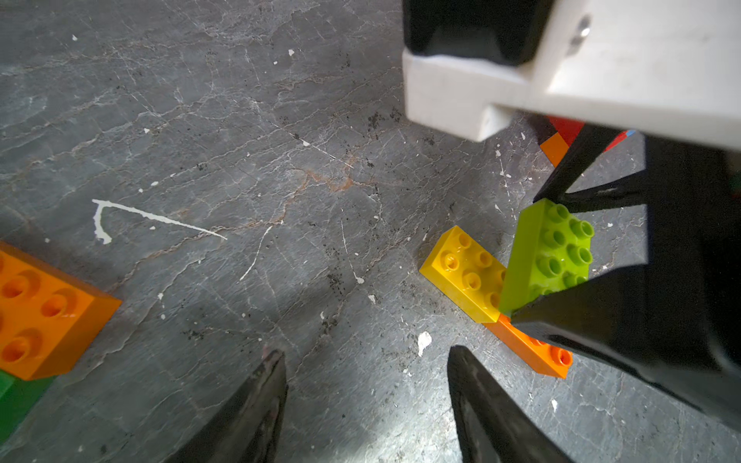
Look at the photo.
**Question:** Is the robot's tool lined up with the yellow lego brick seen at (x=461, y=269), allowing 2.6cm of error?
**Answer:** No.

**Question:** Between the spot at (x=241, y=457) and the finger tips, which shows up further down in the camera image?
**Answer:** The spot at (x=241, y=457) is further down in the camera image.

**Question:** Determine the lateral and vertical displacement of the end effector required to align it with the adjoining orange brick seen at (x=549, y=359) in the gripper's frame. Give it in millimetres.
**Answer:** It's 103mm to the right and 46mm down.

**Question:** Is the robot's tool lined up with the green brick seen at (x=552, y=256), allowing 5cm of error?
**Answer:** No.

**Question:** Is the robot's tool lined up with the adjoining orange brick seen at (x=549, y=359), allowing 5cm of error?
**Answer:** No.

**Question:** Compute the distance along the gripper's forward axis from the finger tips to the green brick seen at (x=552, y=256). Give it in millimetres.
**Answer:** That'd be 48mm.

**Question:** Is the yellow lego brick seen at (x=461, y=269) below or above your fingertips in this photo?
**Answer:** In the photo, the yellow lego brick seen at (x=461, y=269) is above the fingertips.

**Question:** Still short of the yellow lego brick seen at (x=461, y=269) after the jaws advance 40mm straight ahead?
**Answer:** Yes.

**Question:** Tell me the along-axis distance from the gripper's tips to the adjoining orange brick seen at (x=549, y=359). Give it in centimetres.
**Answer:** 3.7cm from the fingertips.

